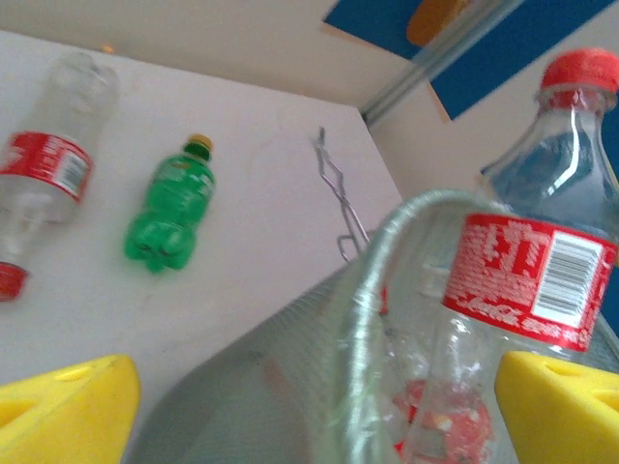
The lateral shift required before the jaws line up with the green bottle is 13.2 cm left.
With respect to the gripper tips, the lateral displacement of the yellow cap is 12.6 cm left.
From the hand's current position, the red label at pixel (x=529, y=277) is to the right.
